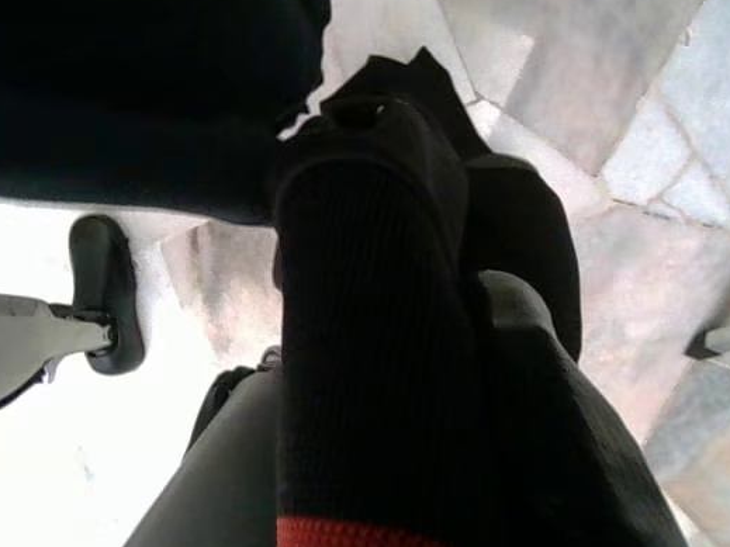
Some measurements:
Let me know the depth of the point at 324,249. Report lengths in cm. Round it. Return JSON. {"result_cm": 7}
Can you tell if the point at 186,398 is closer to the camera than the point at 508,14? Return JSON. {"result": false}
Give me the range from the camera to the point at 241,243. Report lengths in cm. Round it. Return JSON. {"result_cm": 64}
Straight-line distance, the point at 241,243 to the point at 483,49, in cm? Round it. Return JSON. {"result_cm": 34}
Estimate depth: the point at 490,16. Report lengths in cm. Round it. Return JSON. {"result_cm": 60}
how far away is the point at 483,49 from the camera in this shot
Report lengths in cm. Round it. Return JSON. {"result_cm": 60}
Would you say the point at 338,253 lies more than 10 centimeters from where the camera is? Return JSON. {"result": false}
